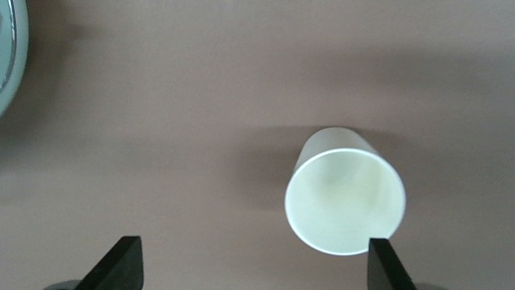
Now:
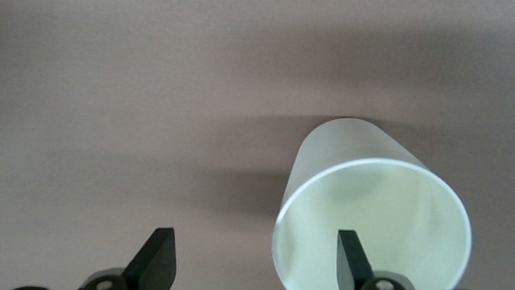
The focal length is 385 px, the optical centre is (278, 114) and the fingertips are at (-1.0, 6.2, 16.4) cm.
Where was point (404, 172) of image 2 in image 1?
[367, 160]
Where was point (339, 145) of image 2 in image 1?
[325, 143]
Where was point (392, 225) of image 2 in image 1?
[364, 199]
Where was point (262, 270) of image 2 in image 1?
[273, 234]
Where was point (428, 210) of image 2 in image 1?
[383, 190]
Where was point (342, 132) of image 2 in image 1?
[329, 136]
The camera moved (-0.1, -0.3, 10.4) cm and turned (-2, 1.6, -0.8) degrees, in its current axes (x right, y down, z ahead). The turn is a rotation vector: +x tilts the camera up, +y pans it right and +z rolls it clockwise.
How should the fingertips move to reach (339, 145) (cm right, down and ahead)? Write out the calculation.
Same point in image 1: (325, 143)
Lens distortion: small
With the camera's turn undone = (325, 143) rotated by (2, -1.6, 0.8) degrees = (314, 130)
Disparity in x = 314 - 339 = -25 px
Pixels from centre = 314 - 278 = 36 px
Depth = (focal length · move right - pixels from centre · move ahead) / disparity = (385 · (-0.1) - 36 · 10.4) / (-25) = (-38.5 - 374.4) / (-25) = -412.9 / (-25) = 16.5 cm
Right of the camera = (x - centre x) · depth / focal length = (339 - 278) · 16.5 / 385 = 2.6 cm
Down from the camera = (y - centre y) · depth / focal length = (145 - 114) · 16.5 / 385 = 1.3 cm
From the fingertips = (right, down, depth) - fingertips = (2.6, 1.3, 16.5) - (-1.0, 6.2, 16.4) = (3.6, -4.9, 0.1) cm
Would the fingertips close on that exact spot? no
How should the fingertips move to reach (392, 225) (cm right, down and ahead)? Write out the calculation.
Same point in image 1: (364, 199)
Lens distortion: small
With the camera's turn undone = (364, 199) rotated by (2, -1.6, 0.8) degrees = (351, 186)
Disparity in x = 351 - 392 = -41 px
Pixels from centre = 351 - 278 = 73 px
Depth = (focal length · move right - pixels from centre · move ahead) / disparity = (385 · (-0.1) - 73 · 10.4) / (-41) = (-38.5 - 759.2) / (-41) = -797.7 / (-41) = 19.5 cm
Right of the camera = (x - centre x) · depth / focal length = (392 - 278) · 19.5 / 385 = 5.8 cm
Down from the camera = (y - centre y) · depth / focal length = (225 - 114) · 19.5 / 385 = 5.6 cm
From the fingertips = (right, down, depth) - fingertips = (5.8, 5.6, 19.5) - (-1.0, 6.2, 16.4) = (6.8, -0.6, 3.1) cm
Would the fingertips close on that exact spot? no
